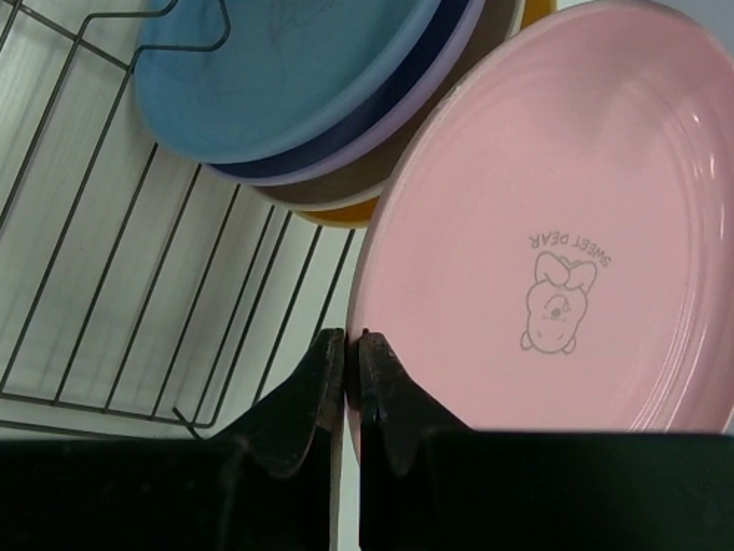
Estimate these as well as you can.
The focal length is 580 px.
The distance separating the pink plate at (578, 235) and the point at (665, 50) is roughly 65 millimeters.
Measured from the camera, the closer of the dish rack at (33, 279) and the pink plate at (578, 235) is the pink plate.
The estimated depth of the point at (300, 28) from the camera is 268 millimeters.
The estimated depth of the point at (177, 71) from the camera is 298 millimeters.
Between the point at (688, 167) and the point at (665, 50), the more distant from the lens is the point at (688, 167).
